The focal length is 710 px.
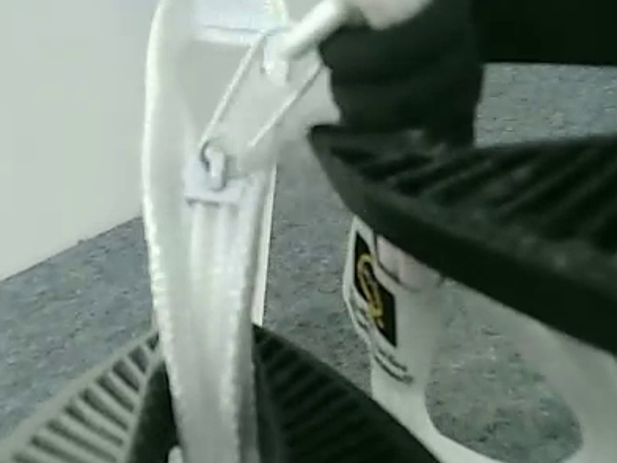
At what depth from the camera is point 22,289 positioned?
16.85 inches

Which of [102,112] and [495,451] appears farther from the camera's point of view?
[102,112]

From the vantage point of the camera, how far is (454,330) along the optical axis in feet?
1.056

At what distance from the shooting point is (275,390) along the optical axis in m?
0.106

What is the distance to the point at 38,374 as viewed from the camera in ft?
1.186

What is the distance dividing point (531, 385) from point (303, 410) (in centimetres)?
21.4

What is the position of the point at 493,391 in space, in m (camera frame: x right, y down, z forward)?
(0.074, 0.065, 0.293)

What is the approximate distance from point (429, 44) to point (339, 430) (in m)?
0.052

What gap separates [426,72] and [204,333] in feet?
0.180

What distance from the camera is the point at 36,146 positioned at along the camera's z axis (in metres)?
0.457

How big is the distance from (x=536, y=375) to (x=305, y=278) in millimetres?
129

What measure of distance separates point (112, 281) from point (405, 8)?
354 mm

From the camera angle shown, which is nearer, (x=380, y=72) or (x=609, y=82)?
(x=380, y=72)

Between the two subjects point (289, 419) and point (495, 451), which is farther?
point (495, 451)

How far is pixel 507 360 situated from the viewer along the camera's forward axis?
30.3 centimetres

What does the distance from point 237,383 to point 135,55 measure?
0.383 m

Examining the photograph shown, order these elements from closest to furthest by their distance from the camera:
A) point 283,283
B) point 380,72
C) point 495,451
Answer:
point 380,72, point 495,451, point 283,283

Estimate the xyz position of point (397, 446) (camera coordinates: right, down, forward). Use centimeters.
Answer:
(1.1, 2.7, 9.2)

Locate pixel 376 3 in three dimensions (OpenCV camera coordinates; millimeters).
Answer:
(8, -29, 89)

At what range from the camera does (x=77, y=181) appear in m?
0.482

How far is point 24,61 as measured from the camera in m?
0.427

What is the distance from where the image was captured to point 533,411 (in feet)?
0.927

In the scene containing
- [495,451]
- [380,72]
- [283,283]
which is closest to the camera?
[380,72]
